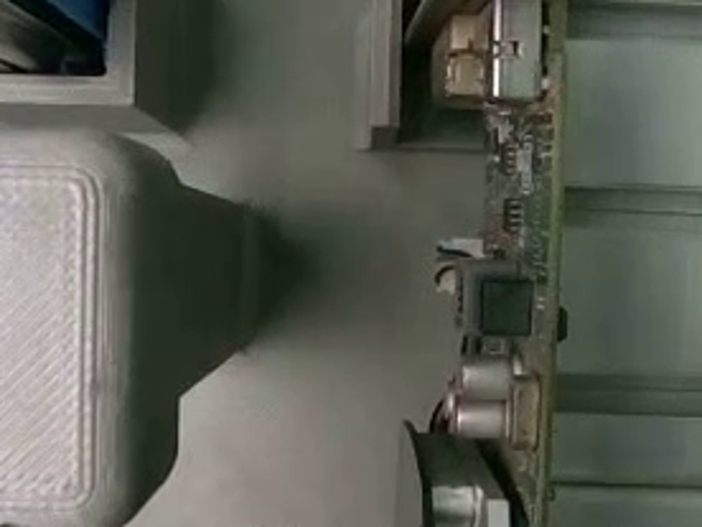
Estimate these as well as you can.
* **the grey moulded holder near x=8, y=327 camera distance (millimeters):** 67
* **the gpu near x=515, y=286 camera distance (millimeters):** 134
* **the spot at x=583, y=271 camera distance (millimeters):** 210
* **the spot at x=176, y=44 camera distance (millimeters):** 192
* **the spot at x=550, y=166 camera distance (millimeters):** 125
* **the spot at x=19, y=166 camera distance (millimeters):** 67
